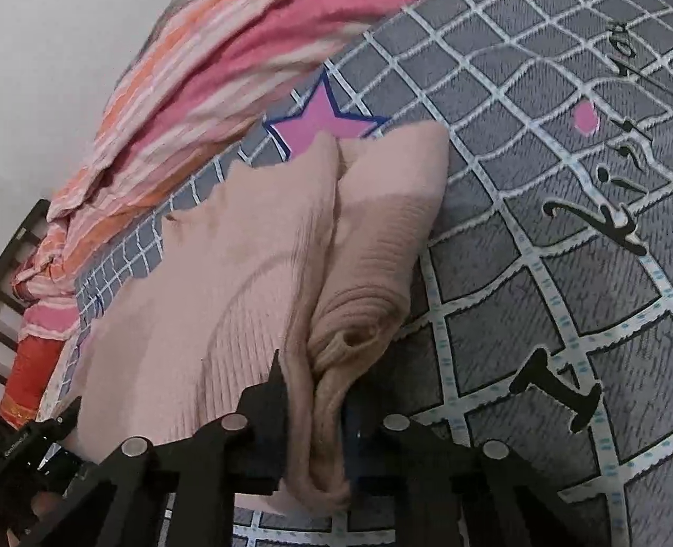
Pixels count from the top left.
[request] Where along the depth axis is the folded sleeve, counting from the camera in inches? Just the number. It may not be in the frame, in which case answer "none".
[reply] 4.5
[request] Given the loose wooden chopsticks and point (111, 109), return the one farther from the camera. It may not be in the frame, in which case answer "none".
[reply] none
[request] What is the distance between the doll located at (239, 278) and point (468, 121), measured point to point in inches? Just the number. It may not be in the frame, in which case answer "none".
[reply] none
